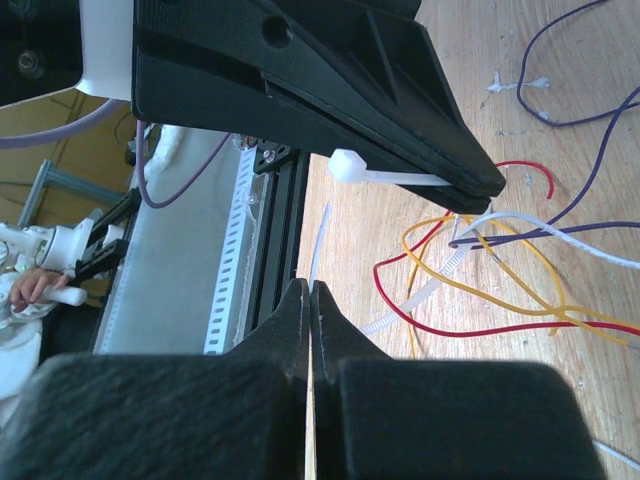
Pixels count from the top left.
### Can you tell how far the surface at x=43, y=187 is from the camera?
283 centimeters

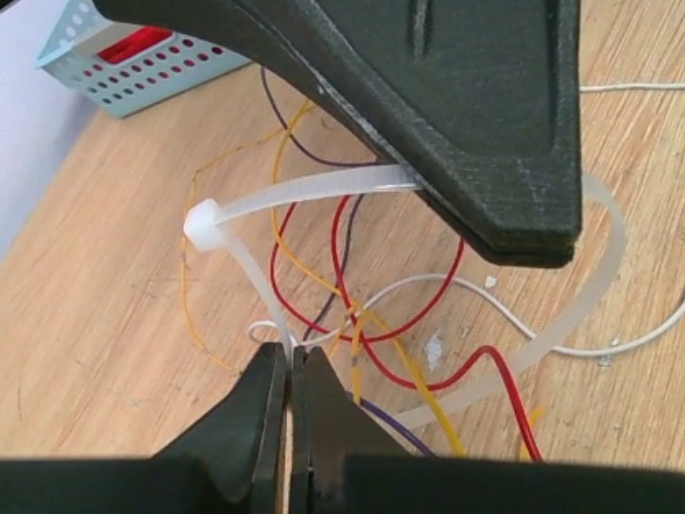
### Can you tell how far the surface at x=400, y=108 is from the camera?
10 centimeters

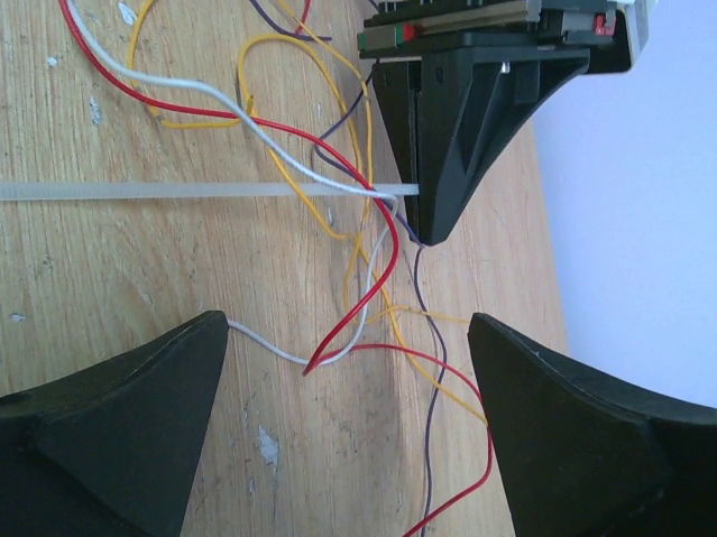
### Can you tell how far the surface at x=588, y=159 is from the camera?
54 centimeters

